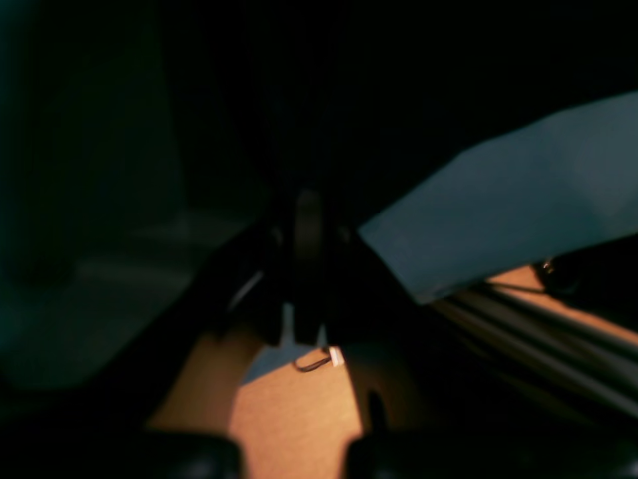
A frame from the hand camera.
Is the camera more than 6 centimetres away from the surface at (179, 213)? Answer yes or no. Yes.
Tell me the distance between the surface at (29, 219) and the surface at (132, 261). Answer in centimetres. 3.7 centimetres.
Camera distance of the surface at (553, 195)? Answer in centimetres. 18.8 centimetres.
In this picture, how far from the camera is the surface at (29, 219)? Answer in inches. 4.8 inches.
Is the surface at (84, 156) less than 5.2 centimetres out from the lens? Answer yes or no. No.
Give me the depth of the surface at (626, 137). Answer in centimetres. 19.2 centimetres.
